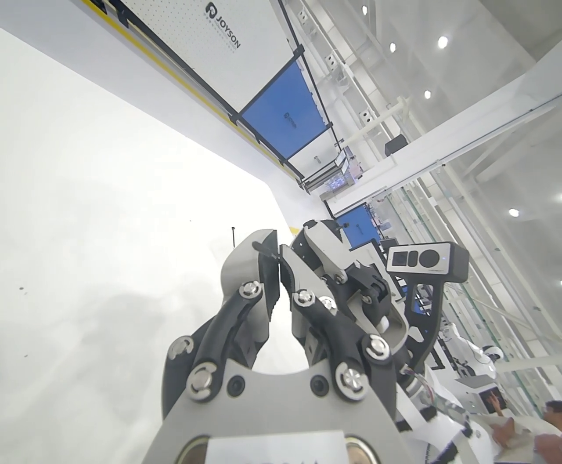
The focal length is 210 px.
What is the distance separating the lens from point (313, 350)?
0.275 feet

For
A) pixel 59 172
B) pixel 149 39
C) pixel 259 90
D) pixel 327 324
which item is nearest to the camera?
pixel 327 324

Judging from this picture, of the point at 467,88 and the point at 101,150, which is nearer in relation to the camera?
the point at 101,150

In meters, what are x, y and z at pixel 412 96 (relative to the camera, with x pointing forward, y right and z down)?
(3.605, 2.489, -2.738)

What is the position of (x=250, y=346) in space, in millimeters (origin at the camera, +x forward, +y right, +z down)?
(90, -12, 47)

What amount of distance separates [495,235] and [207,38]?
493.5cm

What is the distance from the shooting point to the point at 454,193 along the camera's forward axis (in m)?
3.706

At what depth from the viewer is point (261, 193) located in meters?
0.628

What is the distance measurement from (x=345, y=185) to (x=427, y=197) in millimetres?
1795

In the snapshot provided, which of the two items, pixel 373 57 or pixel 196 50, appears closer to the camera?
pixel 196 50

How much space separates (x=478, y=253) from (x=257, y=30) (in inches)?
192.54

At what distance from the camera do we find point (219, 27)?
5.309 feet

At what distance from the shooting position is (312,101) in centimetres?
234.4

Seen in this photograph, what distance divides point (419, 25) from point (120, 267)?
4.885m

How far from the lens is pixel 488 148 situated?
116.01 inches

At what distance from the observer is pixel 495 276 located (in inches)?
138.80

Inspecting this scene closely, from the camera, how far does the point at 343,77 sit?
3.794 metres
